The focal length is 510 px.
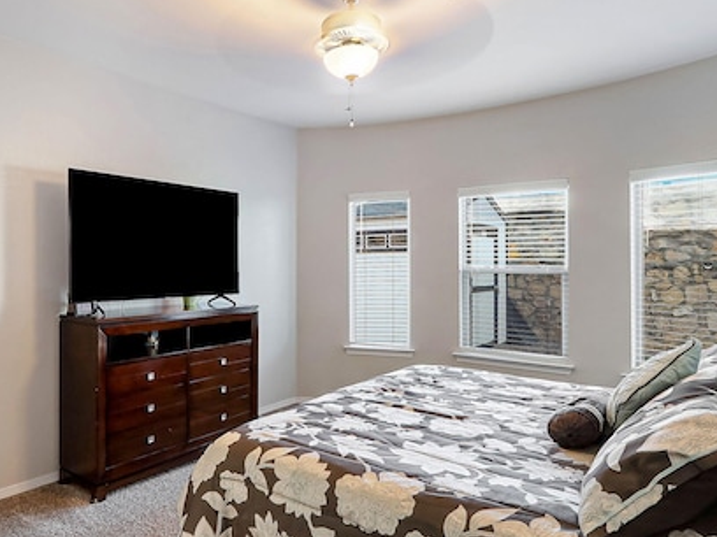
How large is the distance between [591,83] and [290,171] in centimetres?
262

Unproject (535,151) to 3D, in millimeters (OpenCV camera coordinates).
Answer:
(1370, -929, 4215)

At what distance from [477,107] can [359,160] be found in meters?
1.15

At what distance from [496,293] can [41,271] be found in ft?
11.4

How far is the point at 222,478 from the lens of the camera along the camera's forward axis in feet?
6.31

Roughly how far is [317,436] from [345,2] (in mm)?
2032

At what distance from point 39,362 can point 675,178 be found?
14.2 ft

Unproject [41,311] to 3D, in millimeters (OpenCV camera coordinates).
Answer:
(-2002, 272, 3038)

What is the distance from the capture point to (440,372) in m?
3.21

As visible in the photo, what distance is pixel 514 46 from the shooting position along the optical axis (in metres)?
3.13

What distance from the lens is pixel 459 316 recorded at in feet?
15.0

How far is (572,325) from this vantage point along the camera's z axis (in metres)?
4.14

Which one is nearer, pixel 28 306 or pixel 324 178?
pixel 28 306

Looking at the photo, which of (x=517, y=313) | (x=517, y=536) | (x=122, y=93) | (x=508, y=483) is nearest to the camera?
(x=517, y=536)

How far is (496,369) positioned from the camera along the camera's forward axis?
444 cm

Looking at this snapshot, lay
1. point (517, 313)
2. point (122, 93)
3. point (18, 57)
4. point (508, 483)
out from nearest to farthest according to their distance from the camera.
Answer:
point (508, 483) < point (18, 57) < point (122, 93) < point (517, 313)

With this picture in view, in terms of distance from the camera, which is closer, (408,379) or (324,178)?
(408,379)

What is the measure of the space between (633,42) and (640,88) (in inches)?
27.0

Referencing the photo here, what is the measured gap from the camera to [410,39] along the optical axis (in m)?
2.97

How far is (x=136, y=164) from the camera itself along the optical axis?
140 inches

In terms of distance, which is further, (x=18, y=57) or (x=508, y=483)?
(x=18, y=57)

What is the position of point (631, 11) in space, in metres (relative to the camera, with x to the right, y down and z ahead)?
(1.37, -1.32, 2.75)

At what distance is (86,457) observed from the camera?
294cm
